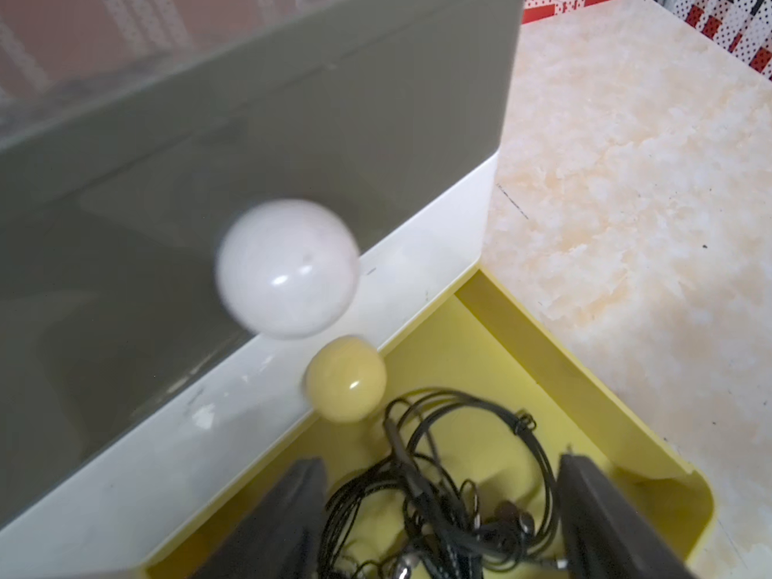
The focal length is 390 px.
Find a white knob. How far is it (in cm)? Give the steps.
Location: (288, 254)
Endpoints: (287, 200), (287, 338)
Apparent size = 338 − 200 = 138 px
Actual size ≈ 2.7 cm
Depth = focal length × actual size / apparent size = 390 × 2.7 / 138 = 7.6 cm
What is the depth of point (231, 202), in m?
0.077
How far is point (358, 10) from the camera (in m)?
0.072
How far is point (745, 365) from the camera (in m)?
0.263
